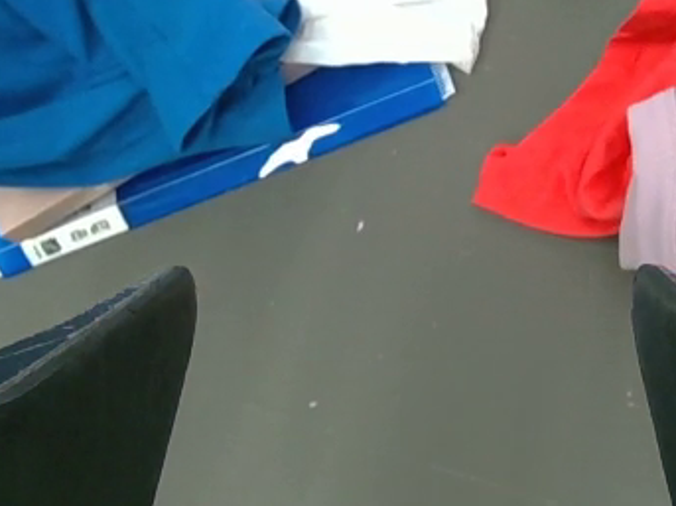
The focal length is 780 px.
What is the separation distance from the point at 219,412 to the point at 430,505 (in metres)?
0.133

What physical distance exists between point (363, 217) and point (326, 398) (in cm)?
10.9

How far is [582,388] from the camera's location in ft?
1.290

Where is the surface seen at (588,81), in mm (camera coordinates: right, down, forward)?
(145, -99, 430)

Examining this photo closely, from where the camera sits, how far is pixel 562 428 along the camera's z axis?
390 millimetres

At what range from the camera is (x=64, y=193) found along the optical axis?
0.504 metres

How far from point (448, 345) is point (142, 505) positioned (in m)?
0.310

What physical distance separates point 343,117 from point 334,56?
4.0cm

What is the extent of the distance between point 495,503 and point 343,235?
6.90 inches

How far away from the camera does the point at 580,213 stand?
402 millimetres

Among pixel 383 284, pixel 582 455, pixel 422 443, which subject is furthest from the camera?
pixel 383 284

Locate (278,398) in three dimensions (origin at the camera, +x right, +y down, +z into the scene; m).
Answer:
(-0.032, 0.081, 0.449)

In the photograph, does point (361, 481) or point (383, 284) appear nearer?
point (361, 481)

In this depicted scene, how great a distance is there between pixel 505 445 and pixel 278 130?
0.754 ft

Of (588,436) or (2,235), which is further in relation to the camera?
(2,235)

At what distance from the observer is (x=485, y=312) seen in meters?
0.425

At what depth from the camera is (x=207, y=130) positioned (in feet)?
1.552

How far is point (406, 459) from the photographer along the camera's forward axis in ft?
1.353

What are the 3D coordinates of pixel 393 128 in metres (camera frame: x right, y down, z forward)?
(0.035, -0.079, 0.488)

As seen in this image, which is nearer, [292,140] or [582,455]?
[582,455]

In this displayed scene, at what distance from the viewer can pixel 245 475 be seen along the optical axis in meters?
0.440

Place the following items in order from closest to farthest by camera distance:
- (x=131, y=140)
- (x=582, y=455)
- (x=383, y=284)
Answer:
(x=582, y=455), (x=383, y=284), (x=131, y=140)

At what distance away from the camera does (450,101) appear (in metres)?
0.480
